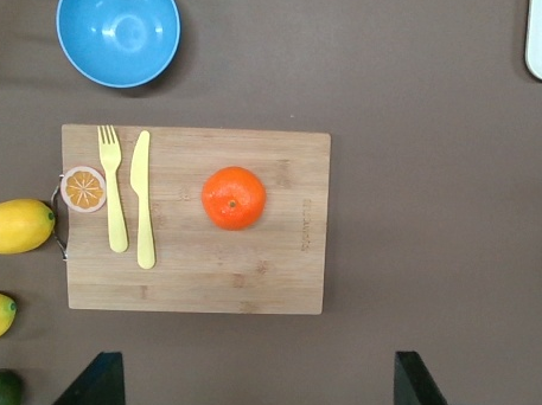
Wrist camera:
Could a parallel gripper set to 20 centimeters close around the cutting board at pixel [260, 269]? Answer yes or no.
no
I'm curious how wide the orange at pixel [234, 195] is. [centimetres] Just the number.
7
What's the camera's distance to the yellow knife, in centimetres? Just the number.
56
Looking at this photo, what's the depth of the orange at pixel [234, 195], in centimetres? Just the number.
52
